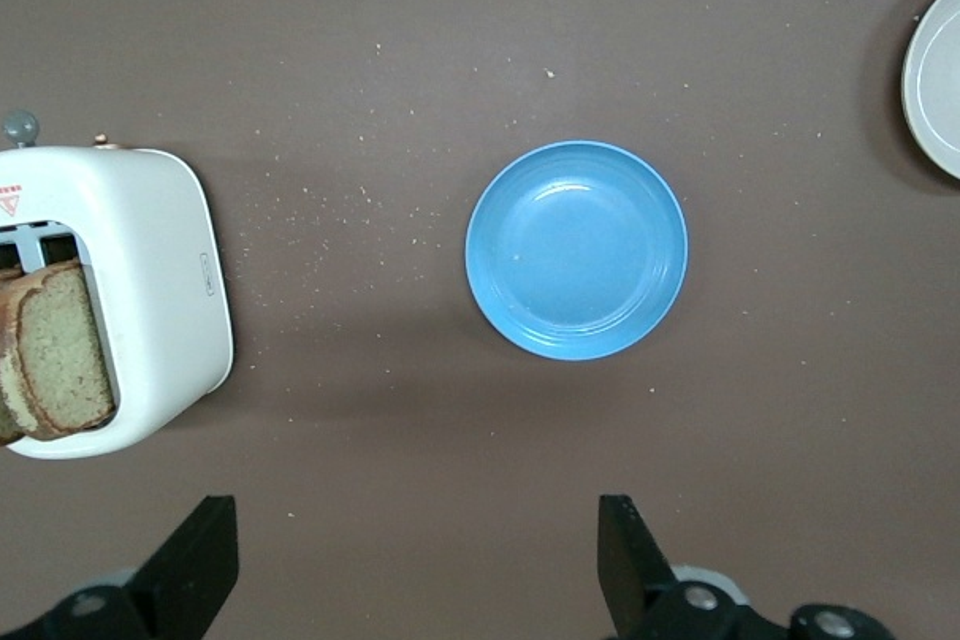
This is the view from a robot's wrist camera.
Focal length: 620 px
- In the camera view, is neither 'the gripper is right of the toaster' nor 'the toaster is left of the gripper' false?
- Yes.
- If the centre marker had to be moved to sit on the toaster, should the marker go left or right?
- Left.
